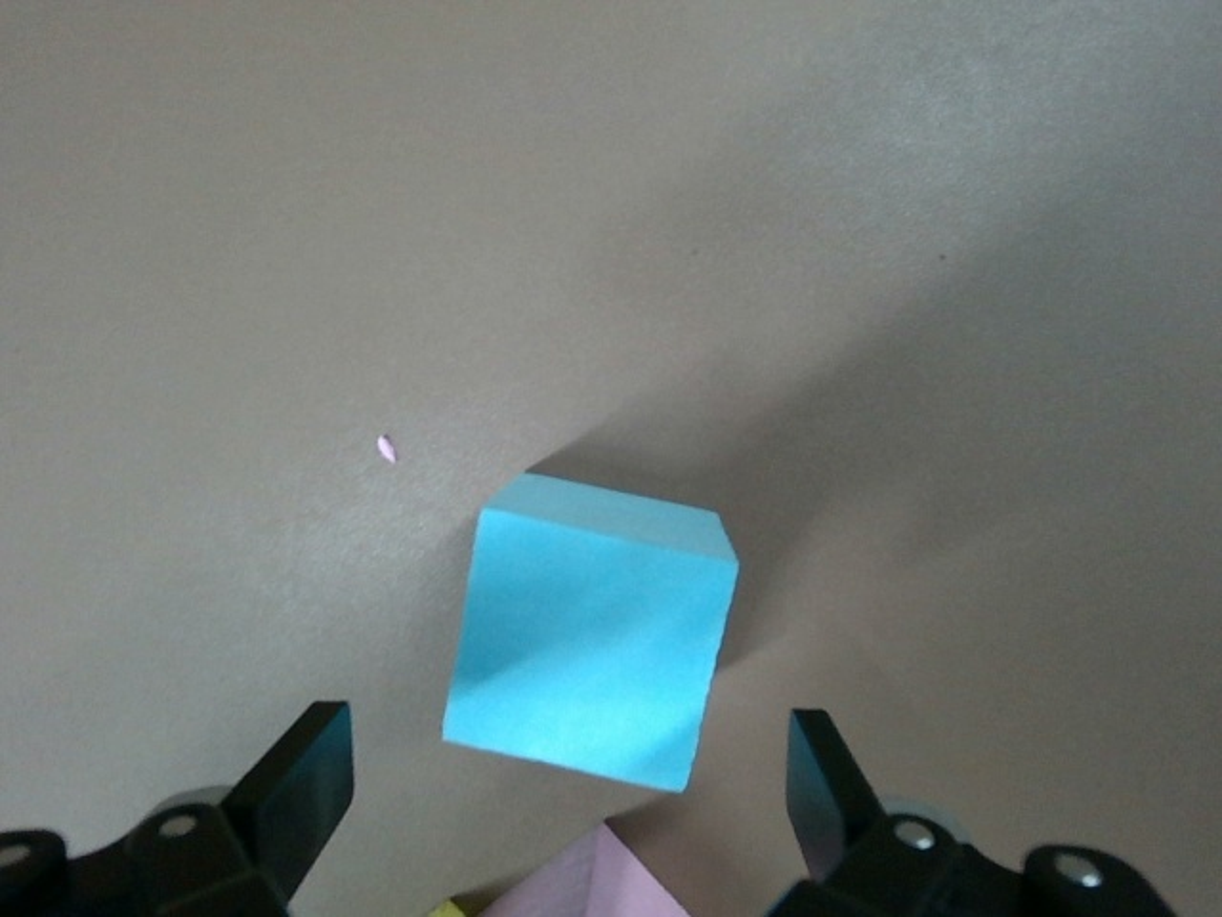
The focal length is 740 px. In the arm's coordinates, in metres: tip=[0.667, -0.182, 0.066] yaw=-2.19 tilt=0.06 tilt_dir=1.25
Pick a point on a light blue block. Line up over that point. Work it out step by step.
Light blue block: at (590, 639)
Spot straight below the gripper: (576, 722)
Error right in the image ≈ 0.004 m
Error up in the image ≈ 0.021 m
Image right, in the arm's axes = (cos(yaw), sin(yaw)) = (cos(-2.19), sin(-2.19)) = (-0.580, -0.814)
Image up, in the arm's axes = (-sin(yaw), cos(yaw)) = (0.814, -0.580)
Move = error right × image right + error up × image up = 0.004 × (-0.580, -0.814) + 0.021 × (0.814, -0.580) = (0.015, -0.015) m
Target = tip + move = (0.667, -0.182) + (0.015, -0.015) = (0.682, -0.197) m
Distance to move = √(0.015² + (-0.015)²) = 0.021 m
Lined up to begin with (within 0.02 m)? 0.021 ≥ 0.02, so no
